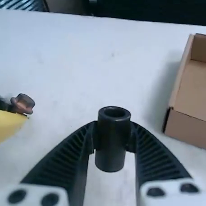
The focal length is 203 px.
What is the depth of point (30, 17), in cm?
43.4
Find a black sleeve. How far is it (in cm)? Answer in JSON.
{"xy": [112, 138], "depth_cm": 12.1}
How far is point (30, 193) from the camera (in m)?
0.073
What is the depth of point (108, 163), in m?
0.129
